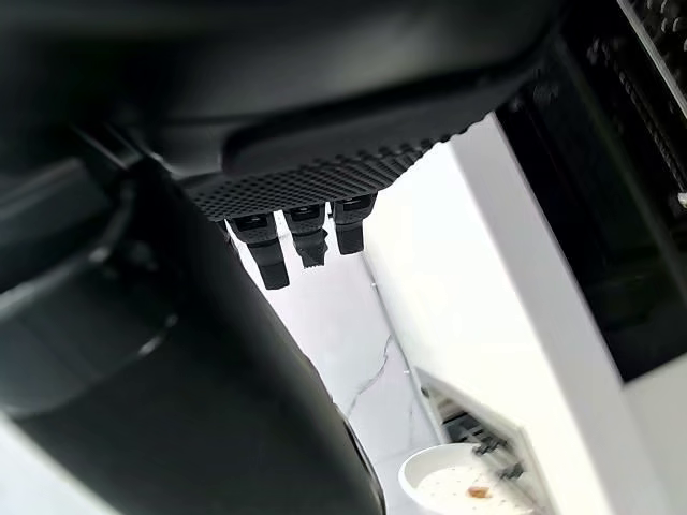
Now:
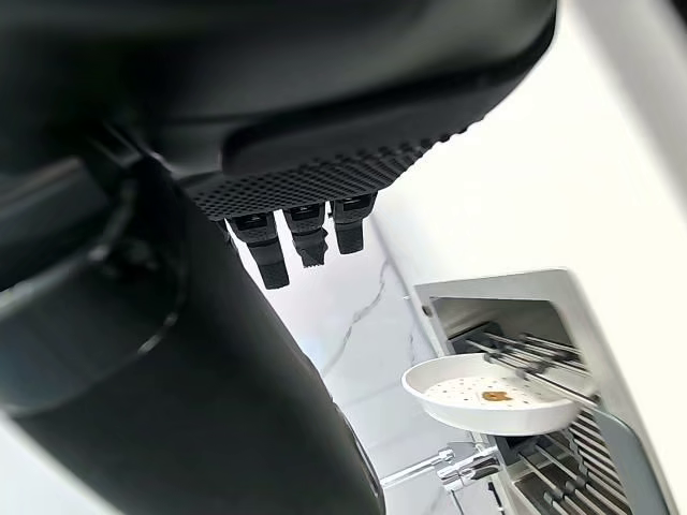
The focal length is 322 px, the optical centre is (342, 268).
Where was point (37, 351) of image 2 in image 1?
on the gripper
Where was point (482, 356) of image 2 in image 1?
[471, 447]
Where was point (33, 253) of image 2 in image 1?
on the gripper
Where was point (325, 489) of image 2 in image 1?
on the gripper
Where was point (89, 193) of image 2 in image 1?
on the gripper
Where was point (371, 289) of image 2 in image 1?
[376, 360]
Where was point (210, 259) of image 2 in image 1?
on the gripper
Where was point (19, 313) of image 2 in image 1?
on the gripper
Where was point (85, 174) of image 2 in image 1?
on the gripper
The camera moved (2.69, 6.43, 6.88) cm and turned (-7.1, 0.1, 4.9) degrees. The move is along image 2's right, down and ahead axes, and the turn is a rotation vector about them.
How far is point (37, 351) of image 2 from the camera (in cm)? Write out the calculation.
Match in image 1: it moves with the camera, so can't triangulate
Estimated depth ≈ 4.5 cm
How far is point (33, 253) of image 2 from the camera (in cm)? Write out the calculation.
Match in image 1: it moves with the camera, so can't triangulate
Estimated depth ≈ 4.4 cm
